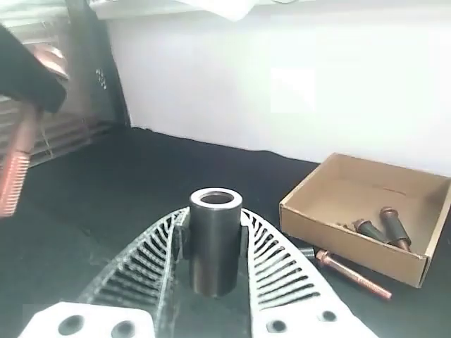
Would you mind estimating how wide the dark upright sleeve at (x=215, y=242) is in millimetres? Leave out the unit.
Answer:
20
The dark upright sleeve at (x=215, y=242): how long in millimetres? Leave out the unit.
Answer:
43
